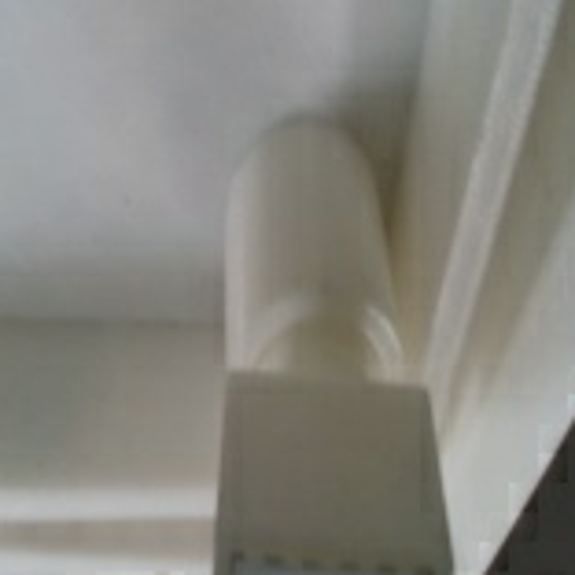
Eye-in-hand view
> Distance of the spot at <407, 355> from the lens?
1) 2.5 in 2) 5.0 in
2
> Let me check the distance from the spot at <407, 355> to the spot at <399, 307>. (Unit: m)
0.007 m
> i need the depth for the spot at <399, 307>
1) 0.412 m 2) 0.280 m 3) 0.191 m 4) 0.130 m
4
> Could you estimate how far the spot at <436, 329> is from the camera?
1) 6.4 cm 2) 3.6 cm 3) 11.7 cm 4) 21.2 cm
3
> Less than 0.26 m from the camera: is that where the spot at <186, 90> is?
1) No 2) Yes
2
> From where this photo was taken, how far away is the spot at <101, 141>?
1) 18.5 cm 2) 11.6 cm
2
